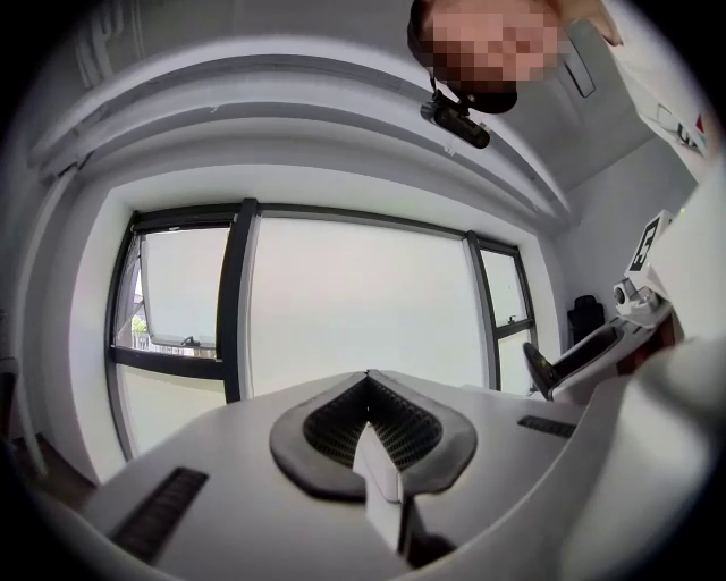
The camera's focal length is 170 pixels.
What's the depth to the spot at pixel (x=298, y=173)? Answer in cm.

The spot at pixel (x=298, y=173) sits about 69.3 cm away.

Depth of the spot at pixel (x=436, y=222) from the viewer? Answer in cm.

Approximately 120.6 cm.

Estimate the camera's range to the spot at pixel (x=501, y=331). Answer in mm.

1200 mm.

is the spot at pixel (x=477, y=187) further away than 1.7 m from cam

nope

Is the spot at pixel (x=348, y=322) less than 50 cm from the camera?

nope

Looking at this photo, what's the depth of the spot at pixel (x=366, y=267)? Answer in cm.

102.2 cm.

